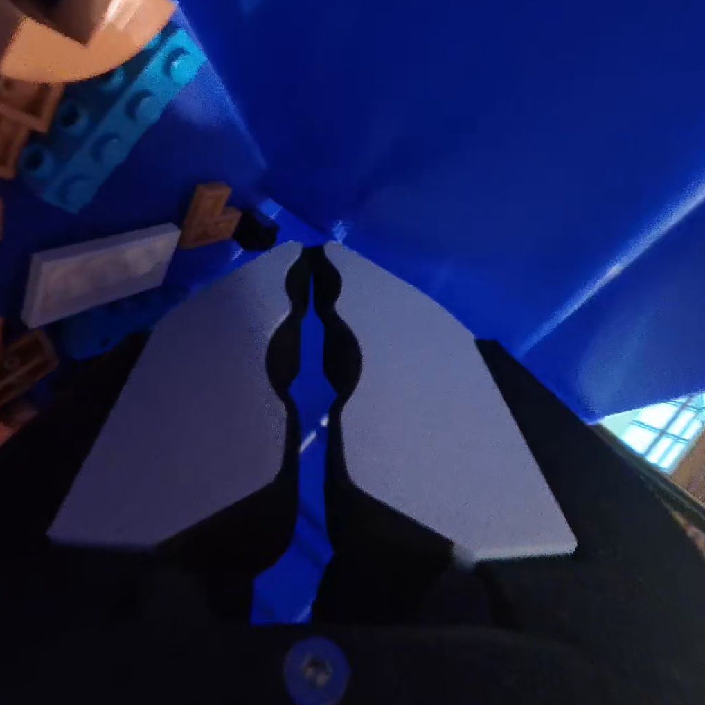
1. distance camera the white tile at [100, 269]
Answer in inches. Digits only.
4.1
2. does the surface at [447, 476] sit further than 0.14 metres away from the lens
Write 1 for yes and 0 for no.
0
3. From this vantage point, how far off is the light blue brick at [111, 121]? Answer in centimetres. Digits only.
7.2
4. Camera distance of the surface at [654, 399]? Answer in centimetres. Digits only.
11.5
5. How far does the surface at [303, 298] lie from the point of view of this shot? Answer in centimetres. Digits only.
11.6
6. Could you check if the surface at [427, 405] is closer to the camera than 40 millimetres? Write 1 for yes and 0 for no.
0
